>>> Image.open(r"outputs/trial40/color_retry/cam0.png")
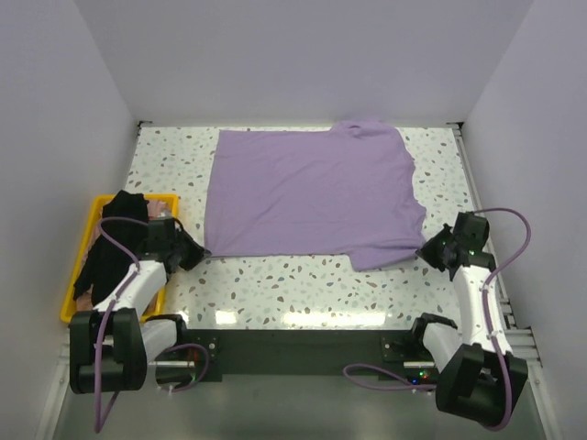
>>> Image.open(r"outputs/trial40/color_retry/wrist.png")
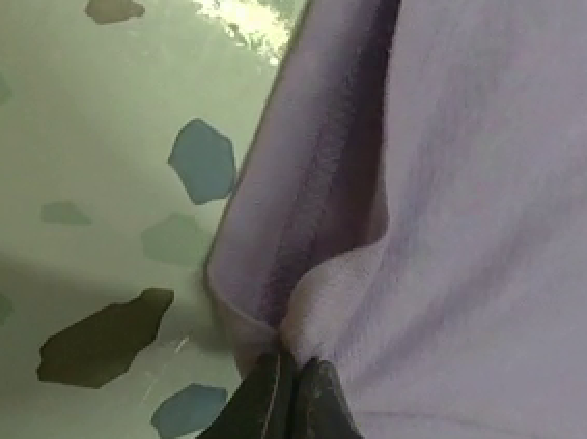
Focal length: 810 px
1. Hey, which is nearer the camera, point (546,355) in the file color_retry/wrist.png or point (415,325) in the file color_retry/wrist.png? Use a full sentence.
Between point (546,355) in the file color_retry/wrist.png and point (415,325) in the file color_retry/wrist.png, the one closer to the camera is point (415,325) in the file color_retry/wrist.png.
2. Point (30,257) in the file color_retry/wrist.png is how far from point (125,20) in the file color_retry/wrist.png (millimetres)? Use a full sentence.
Point (125,20) in the file color_retry/wrist.png and point (30,257) in the file color_retry/wrist.png are 42 mm apart.
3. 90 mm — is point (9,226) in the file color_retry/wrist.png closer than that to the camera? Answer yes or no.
no
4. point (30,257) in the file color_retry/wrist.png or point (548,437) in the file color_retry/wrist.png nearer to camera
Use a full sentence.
Between point (30,257) in the file color_retry/wrist.png and point (548,437) in the file color_retry/wrist.png, the one that comes first in depth is point (30,257) in the file color_retry/wrist.png.
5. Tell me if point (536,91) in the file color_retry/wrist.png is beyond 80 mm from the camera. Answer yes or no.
yes
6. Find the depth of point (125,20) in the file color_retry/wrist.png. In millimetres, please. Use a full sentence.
By my estimate, point (125,20) in the file color_retry/wrist.png is 130 mm from the camera.
